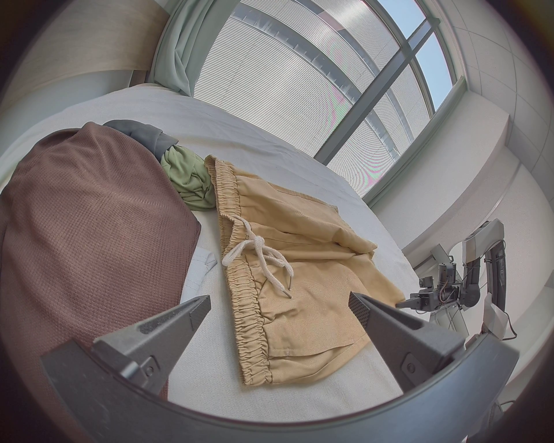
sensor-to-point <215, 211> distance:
0.232 m
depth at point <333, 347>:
0.164 m
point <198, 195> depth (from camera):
0.210 m
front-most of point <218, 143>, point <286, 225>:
point <286, 225>
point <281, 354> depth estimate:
0.123 m
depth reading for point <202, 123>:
0.433 m
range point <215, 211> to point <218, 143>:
0.263 m
